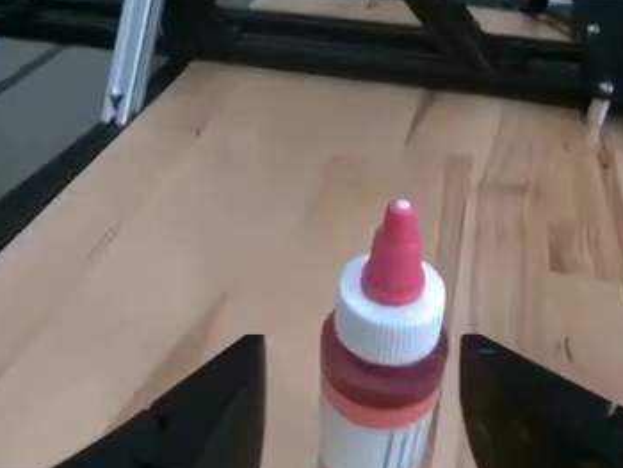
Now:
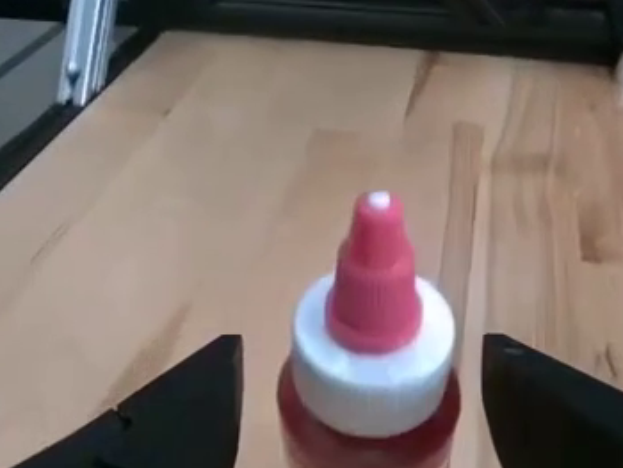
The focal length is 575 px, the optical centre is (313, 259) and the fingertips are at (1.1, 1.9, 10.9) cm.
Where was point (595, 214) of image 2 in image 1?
[562, 233]
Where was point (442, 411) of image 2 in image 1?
[435, 355]
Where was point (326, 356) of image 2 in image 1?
[360, 304]
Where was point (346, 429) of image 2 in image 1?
[369, 358]
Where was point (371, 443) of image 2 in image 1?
[386, 370]
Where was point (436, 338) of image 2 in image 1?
[434, 299]
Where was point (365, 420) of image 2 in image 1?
[383, 352]
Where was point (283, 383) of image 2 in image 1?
[326, 328]
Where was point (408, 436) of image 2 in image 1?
[412, 367]
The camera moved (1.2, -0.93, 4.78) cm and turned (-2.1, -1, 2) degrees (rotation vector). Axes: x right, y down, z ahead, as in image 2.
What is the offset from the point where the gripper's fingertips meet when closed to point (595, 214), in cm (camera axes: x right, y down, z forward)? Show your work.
In image 1: (562, 233)
Lens distortion: small
With the camera's turn undone = (562, 233) rotated by (2.1, 1, -2) degrees = (573, 203)
Disparity in x = 573 - 595 = -22 px
Pixels from centre = 573 - 313 = 260 px
Depth = (focal length * move right - pixels from centre * move ahead) / disparity = (575 * 1.2 - 260 * 4.78) / (-22) = (690 - 1242.8) / (-22) = -552.8 / (-22) = 25.1 cm
Right of the camera = (x - centre x) * depth / focal length = (595 - 313) * 25.1 / 575 = 12.3 cm
Down from the camera = (y - centre y) * depth / focal length = (214 - 259) * 25.1 / 575 = -2.0 cm
Offset = (right, down, depth) - fingertips = (12.3, -2.0, 25.1) - (1.1, 1.9, 10.9) = (11.2, -3.9, 14.2) cm
Would closing now pinch that exact spot? no
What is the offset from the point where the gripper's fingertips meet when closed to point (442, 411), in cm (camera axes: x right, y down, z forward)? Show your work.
In image 1: (435, 355)
Lens distortion: small
With the camera's turn undone = (435, 355) rotated by (2.1, 1, -2) degrees = (448, 329)
Disparity in y = 329 - 411 = -82 px
Pixels from centre = 329 - 259 = 70 px
Depth = (focal length * move down - pixels from centre * move ahead) / disparity = (575 * (-0.93) - 70 * 4.78) / (-82) = (-534.75 - 334.6) / (-82) = -869.35 / (-82) = 10.6 cm
Right of the camera = (x - centre x) * depth / focal length = (442 - 313) * 10.6 / 575 = 2.4 cm
Down from the camera = (y - centre y) * depth / focal length = (411 - 259) * 10.6 / 575 = 2.8 cm
Offset = (right, down, depth) - fingertips = (2.4, 2.8, 10.6) - (1.1, 1.9, 10.9) = (1.3, 0.9, -0.3) cm
Would closing now pinch that exact spot? yes
